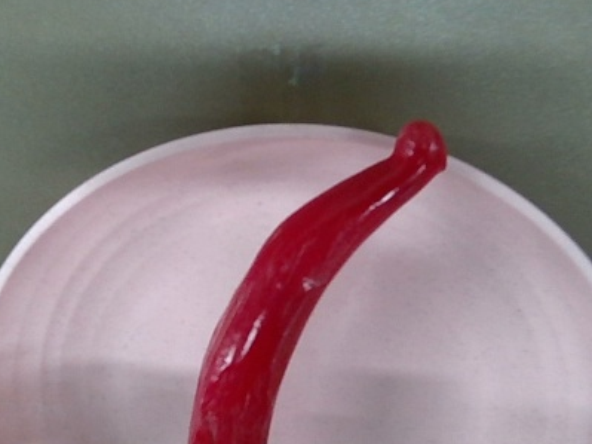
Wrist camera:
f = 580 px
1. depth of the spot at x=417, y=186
13.2 cm
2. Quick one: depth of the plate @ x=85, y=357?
18.2 cm
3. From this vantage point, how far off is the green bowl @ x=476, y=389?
I can't answer that: there isn't a green bowl in the photo.
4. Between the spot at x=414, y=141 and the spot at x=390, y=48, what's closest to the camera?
the spot at x=414, y=141
